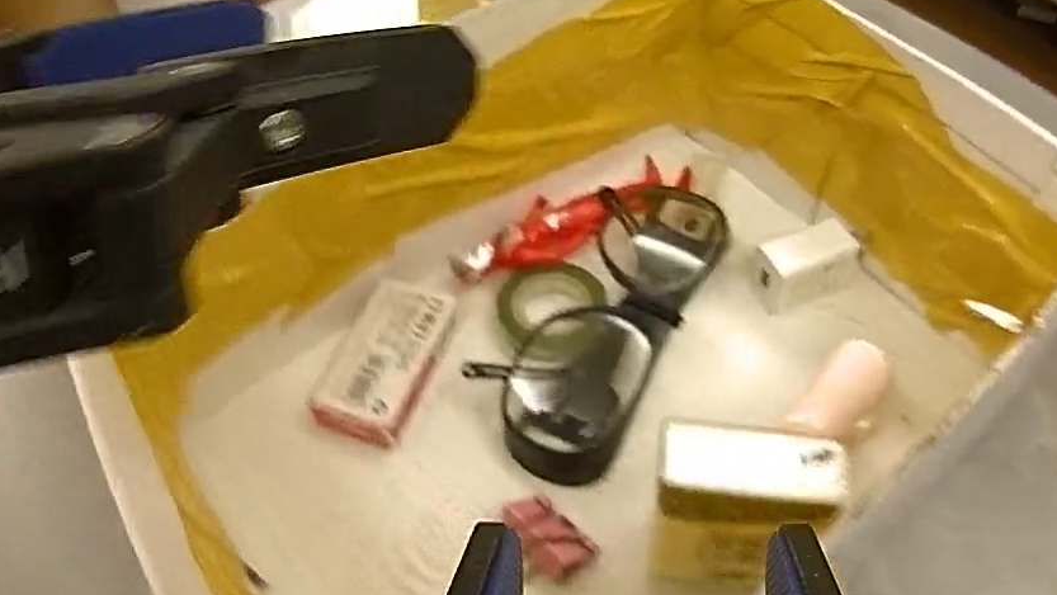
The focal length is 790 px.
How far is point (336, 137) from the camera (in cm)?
9.7
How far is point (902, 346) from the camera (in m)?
0.33
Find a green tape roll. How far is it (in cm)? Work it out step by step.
Pixel: (556, 283)
Edge pixels: (498, 317), (587, 271)
Size in the image = sqrt((587 - 498)^2 + (317 - 271)^2) = 100 px
Real size ≈ 4.2 cm
Distance from the camera = focal length * real size / size in the image = 790 * 4.2 / 100 = 33.2 cm
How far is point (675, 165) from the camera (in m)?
0.39
